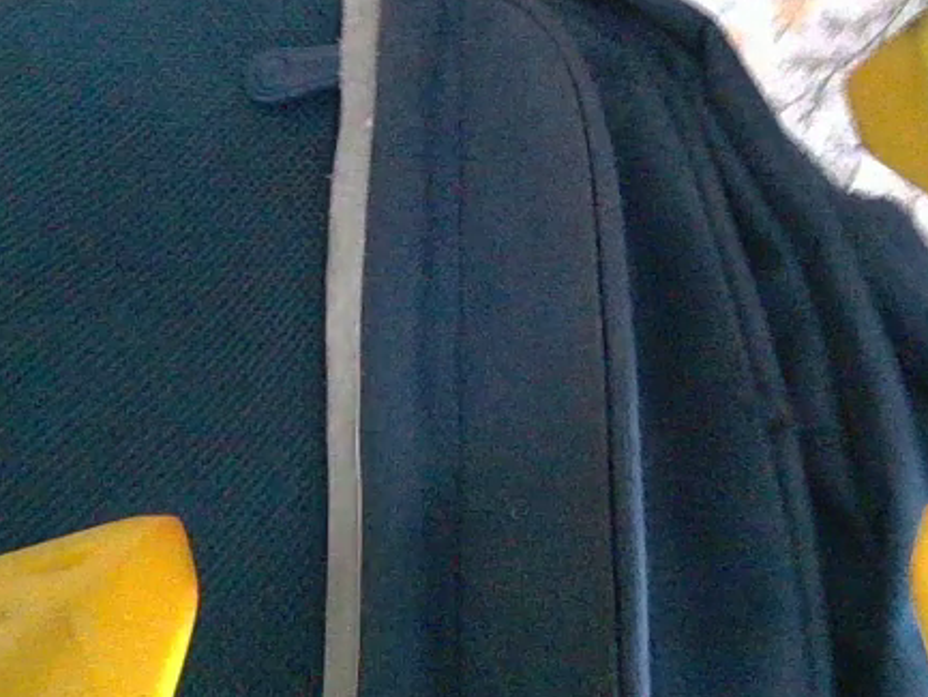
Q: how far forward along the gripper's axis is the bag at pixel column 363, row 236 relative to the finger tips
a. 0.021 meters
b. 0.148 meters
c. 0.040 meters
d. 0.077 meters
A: d
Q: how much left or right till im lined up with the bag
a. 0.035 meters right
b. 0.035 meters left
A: b
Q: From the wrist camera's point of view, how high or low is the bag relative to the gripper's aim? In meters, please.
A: 0.003 meters up
